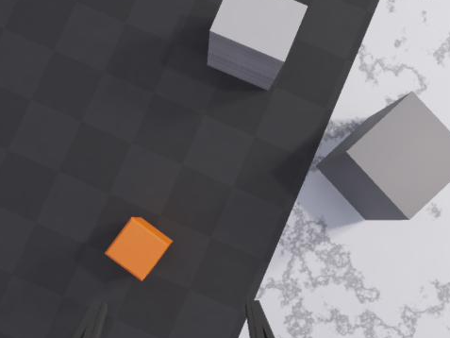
> Tell me the distance from the viewpoint to the block at (253, 32). (in inches) Digits only.
8.9
> How far left or right of the fingertips is the block at (138, 247) in inches?
left: 1.1
> vertical gripper-frame offset to the cube at (394, 160) in inches?
up: 1.2
> Determine whether the block at (253, 32) is positioned to the right of the gripper in the frame. (yes/no)
Yes.
> Say how far the tool tip is from the point at (164, 158). (in inches) Digits only.
5.5
> Quick one: fingertip distance to the point at (372, 53) in inches? Digits only.
9.7
